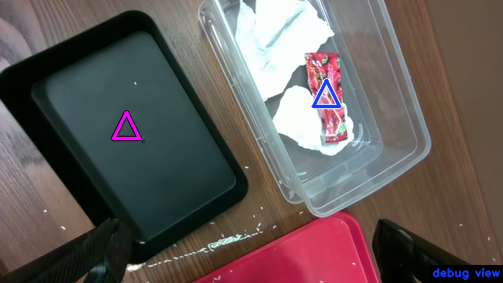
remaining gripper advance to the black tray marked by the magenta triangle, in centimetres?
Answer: About 24.2 cm along the axis.
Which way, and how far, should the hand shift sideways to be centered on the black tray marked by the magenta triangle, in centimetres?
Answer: For the black tray marked by the magenta triangle: 16.7 cm to the left.
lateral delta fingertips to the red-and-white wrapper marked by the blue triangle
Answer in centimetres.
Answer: Roughly 10.9 cm to the right.
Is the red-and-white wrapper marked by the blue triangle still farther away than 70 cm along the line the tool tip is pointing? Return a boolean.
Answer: False
